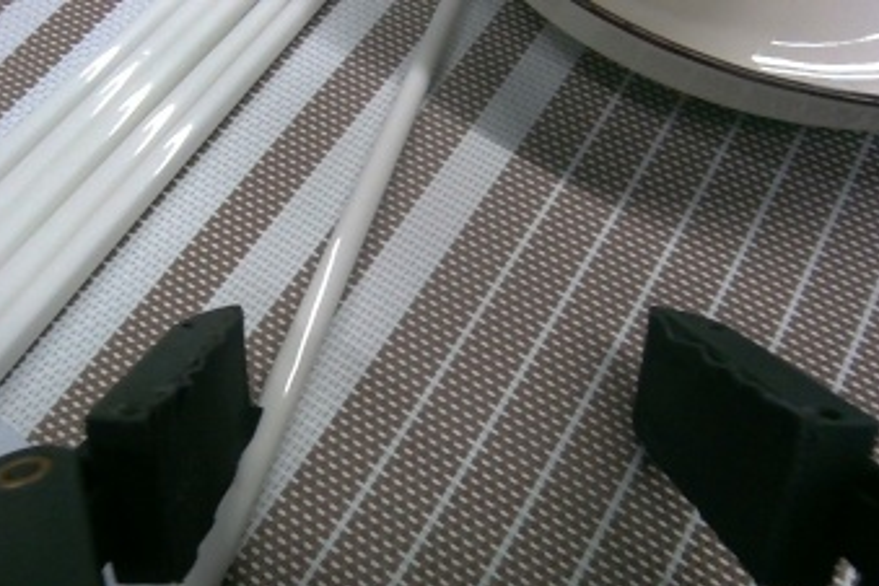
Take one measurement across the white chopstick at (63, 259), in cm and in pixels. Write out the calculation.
True size ≈ 1.3 cm
Opposite edges: (38, 236), (85, 278)
Apparent size = √((85 − 38)² + (278 − 236)²) = 63 px
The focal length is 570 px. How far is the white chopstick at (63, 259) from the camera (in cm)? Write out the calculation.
Depth = focal length × true size ÷ apparent size = 570 × 1.3 ÷ 63 = 11.8 cm
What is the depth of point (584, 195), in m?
0.12
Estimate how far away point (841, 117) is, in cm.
9.3
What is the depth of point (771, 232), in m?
0.11
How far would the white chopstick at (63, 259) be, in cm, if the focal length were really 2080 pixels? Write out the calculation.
Depth = focal length × true size ÷ apparent size = 2080 × 1.3 ÷ 63 = 42.9 cm
